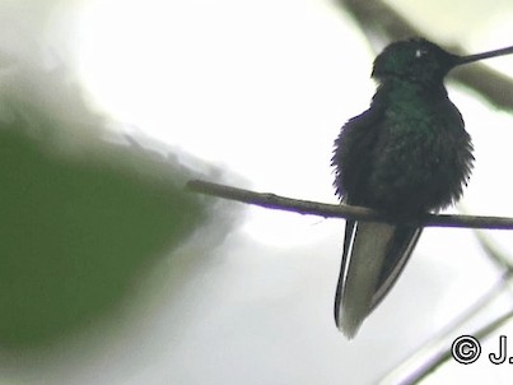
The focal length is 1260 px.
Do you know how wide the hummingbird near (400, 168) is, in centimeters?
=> That'd be about 4.4 centimeters.
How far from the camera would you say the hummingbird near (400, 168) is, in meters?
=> Somewhere near 0.424 meters.
